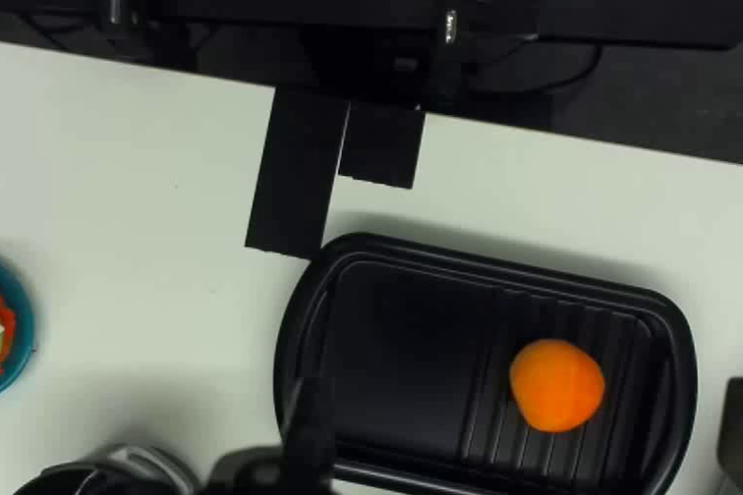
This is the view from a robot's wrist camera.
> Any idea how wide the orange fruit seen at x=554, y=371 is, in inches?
2.1 in.
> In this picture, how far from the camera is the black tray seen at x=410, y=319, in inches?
18.9 in.
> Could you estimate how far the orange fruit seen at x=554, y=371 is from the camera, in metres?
0.437 m.
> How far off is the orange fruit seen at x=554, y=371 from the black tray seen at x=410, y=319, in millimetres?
101 mm.
